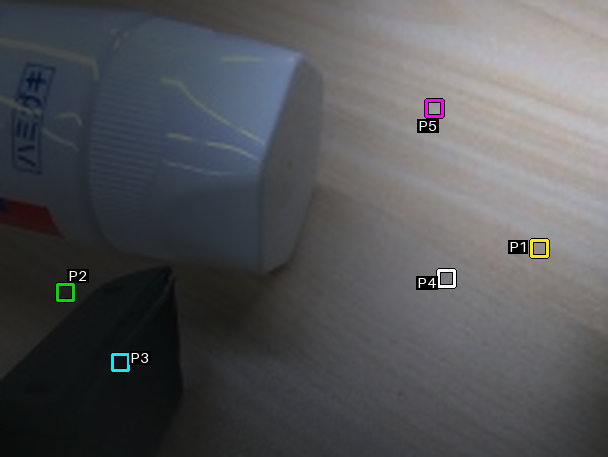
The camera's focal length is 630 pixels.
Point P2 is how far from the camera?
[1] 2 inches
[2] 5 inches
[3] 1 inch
2
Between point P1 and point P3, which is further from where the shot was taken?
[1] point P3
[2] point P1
2
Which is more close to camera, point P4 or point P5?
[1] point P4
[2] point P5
1
